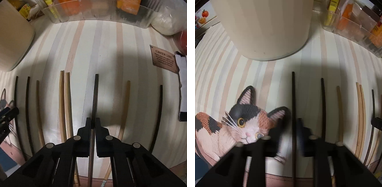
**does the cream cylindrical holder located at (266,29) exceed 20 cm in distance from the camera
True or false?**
False.

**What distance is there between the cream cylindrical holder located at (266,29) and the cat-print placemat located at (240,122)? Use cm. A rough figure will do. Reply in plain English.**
Estimated: 14 cm.

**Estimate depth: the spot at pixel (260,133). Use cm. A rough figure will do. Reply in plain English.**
Looks like 12 cm.

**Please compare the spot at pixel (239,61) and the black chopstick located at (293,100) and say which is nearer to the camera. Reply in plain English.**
The black chopstick located at (293,100).

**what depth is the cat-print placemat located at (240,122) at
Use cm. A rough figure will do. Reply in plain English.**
It's about 13 cm away.

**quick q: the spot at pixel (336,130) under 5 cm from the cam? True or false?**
False.

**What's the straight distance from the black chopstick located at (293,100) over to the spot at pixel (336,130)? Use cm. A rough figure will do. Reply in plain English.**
The distance is about 9 cm.

